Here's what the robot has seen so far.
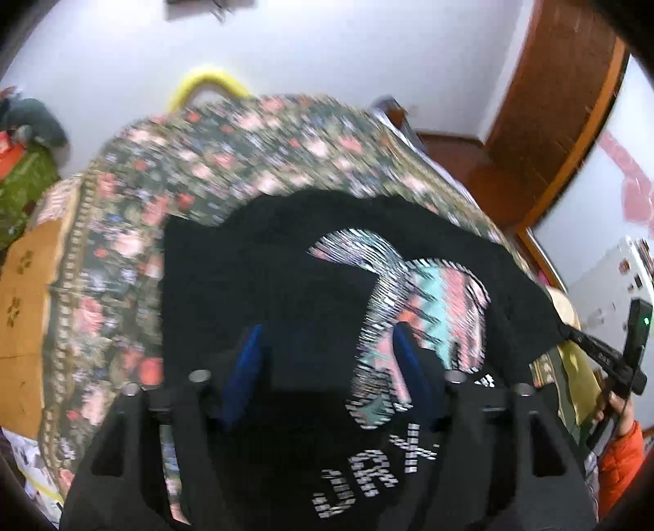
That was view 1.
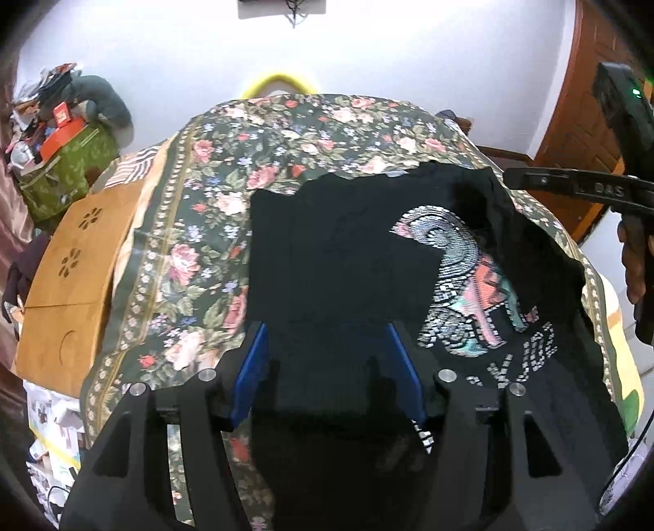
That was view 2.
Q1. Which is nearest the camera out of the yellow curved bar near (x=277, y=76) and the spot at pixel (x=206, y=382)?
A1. That would be the spot at pixel (x=206, y=382).

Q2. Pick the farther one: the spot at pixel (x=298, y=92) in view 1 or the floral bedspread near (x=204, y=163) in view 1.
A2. The spot at pixel (x=298, y=92) in view 1 is farther.

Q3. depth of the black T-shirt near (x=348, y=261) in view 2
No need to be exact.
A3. Close to 203 mm.

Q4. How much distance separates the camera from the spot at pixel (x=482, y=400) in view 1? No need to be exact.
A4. The depth is 61 mm.

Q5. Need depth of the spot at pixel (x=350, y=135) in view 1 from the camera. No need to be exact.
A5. 484 mm or so.

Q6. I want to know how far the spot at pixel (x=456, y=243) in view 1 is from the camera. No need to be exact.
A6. Roughly 247 mm from the viewpoint.

